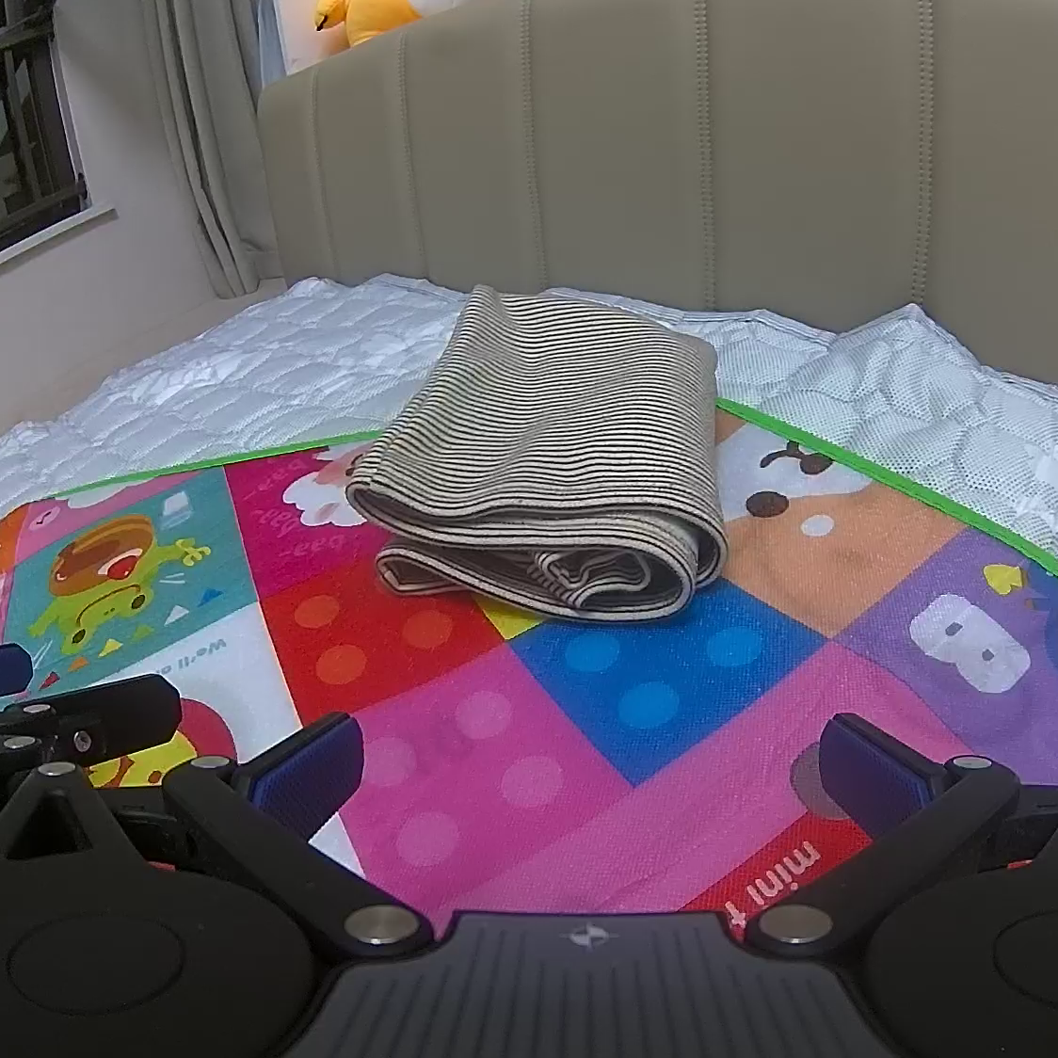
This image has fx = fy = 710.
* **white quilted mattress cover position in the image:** (1050, 441)
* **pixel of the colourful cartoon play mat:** (674, 697)
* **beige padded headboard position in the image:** (768, 133)
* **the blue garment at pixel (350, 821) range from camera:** not in this picture
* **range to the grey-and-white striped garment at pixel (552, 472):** 11.6 inches
